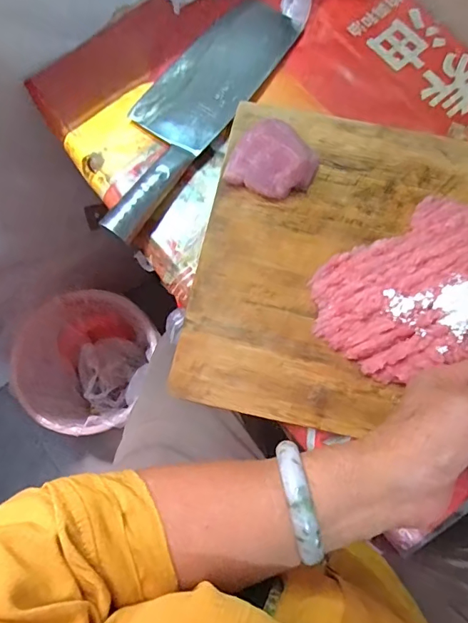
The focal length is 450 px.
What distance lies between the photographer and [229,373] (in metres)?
0.39

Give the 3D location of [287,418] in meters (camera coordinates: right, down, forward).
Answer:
(0.046, 0.092, 0.382)

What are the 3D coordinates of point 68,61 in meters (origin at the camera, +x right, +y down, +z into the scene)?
(-0.175, -0.264, 0.488)

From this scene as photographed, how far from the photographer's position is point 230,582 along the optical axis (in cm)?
24.6

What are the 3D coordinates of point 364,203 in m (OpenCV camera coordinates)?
(0.123, -0.101, 0.424)

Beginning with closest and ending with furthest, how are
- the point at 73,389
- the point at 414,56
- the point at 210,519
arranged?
the point at 210,519
the point at 414,56
the point at 73,389

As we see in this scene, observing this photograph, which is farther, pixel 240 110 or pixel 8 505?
pixel 240 110

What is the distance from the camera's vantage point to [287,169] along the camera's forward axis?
0.41 meters

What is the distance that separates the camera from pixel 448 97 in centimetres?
47.0

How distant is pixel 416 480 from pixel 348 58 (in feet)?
1.44

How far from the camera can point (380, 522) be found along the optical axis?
252 millimetres

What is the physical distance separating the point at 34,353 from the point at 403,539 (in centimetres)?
73.1

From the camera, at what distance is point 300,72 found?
0.48 m

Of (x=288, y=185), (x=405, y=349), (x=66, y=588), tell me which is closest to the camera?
(x=66, y=588)

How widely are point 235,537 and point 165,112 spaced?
40.1 cm

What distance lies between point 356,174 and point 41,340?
68.0 centimetres

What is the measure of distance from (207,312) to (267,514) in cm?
20.1

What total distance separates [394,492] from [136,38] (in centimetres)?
50.9

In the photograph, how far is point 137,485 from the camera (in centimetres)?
25.4

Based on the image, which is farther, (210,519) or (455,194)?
(455,194)

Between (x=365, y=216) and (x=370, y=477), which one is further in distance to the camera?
(x=365, y=216)

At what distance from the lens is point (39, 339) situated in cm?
86.4

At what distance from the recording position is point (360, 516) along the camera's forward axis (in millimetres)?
251
